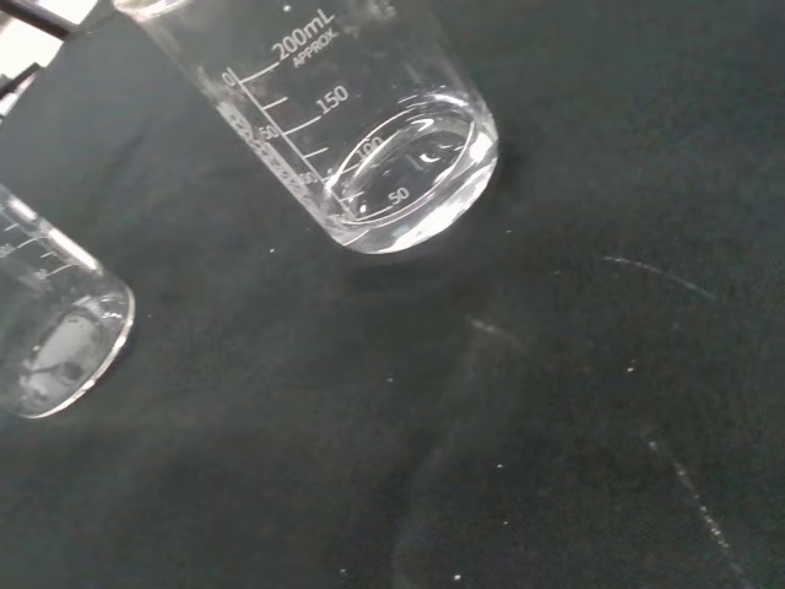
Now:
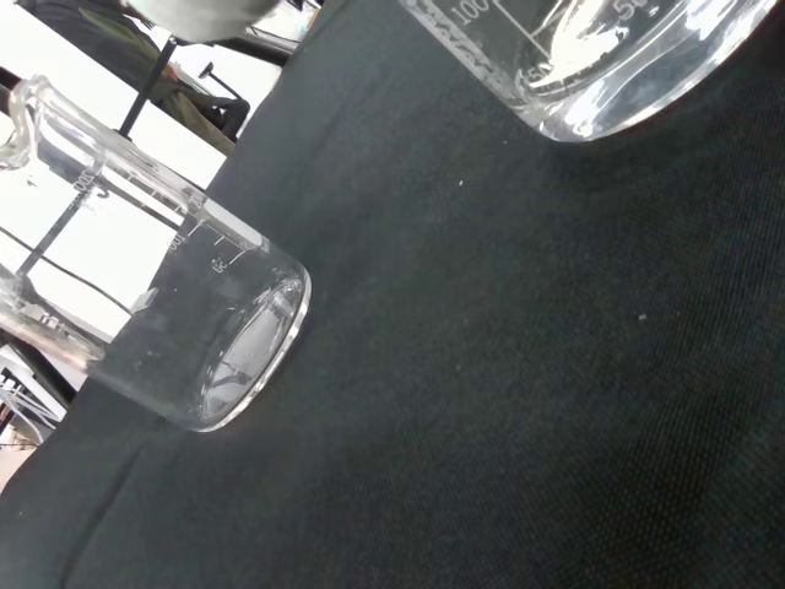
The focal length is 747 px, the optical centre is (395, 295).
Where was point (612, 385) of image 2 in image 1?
[372, 418]
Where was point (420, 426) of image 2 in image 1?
[246, 431]
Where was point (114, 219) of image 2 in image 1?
out of view
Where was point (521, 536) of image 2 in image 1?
[317, 500]
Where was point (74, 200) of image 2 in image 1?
out of view
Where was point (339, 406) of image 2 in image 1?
[175, 410]
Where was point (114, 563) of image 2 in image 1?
out of view
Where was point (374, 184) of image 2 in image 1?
[190, 224]
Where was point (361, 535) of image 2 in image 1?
[204, 501]
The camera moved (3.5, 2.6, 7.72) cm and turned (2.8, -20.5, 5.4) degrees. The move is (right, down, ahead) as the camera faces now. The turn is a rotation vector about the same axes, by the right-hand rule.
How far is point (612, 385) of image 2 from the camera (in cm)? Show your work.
Match in image 1: (372, 418)
Lens distortion: small
With the camera's turn undone = (372, 418) rotated by (-2.8, 20.5, -5.4) degrees = (664, 453)
Shift in y = 453 − 385 = 68 px
Pixels from centre = 453 − 295 = 158 px
Depth = (focal length × move down − pixels from centre × move ahead) ÷ shift = (747 × 2.6 − 158 × 7.72) ÷ 68 = (1942.2 − 1219.76) ÷ 68 = 722.44 ÷ 68 = 10.6 cm
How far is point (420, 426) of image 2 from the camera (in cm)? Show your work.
Match in image 1: (246, 431)
Lens distortion: small
With the camera's turn undone = (246, 431) rotated by (-2.8, 20.5, -5.4) degrees = (531, 470)
Shift in x = 531 − 420 = 111 px
Pixels from centre = 531 − 395 = 136 px
Depth = (focal length × move right − pixels from centre × move ahead) ÷ shift = (747 × 3.5 − 136 × 7.72) ÷ 111 = (2614.5 − 1049.92) ÷ 111 = 1564.58 ÷ 111 = 14.1 cm
